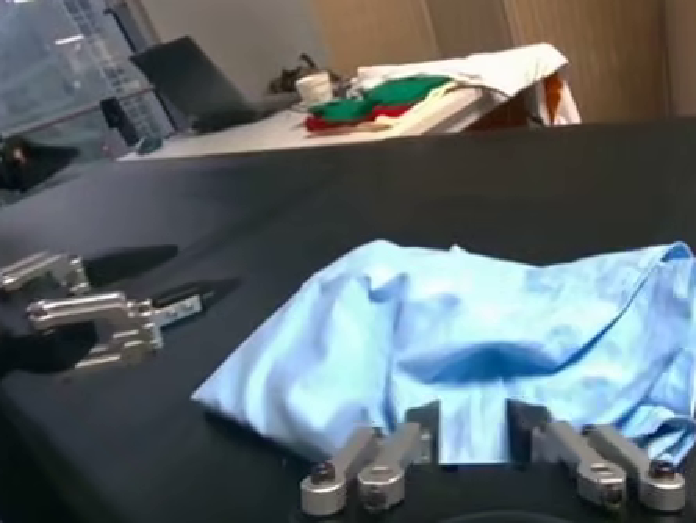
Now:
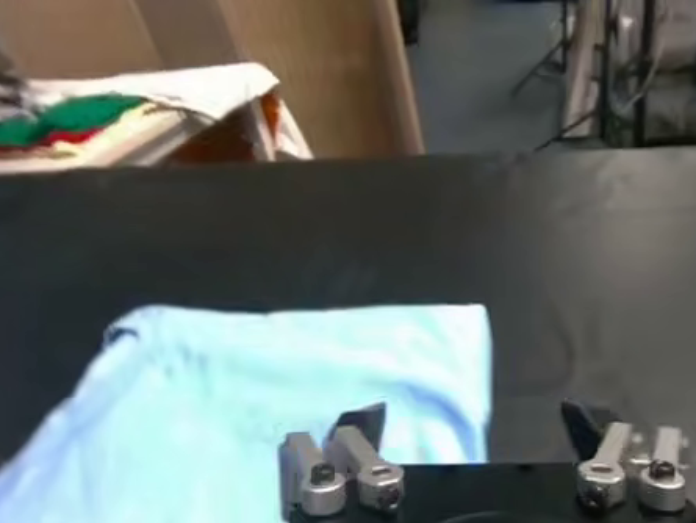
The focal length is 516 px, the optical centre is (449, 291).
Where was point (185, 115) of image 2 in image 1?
[482, 92]
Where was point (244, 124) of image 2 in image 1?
[529, 104]
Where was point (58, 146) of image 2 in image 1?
[379, 120]
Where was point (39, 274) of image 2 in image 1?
[375, 223]
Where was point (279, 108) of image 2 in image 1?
[562, 89]
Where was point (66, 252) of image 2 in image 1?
[396, 205]
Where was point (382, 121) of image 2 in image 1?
[655, 110]
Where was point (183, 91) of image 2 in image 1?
[482, 71]
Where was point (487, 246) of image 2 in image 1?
out of view
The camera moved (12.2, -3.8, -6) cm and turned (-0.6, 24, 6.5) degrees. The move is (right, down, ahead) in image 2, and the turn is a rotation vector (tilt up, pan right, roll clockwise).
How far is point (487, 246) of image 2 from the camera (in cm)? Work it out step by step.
Match in image 1: out of view, so can't triangulate
Depth ≈ 45.0 cm
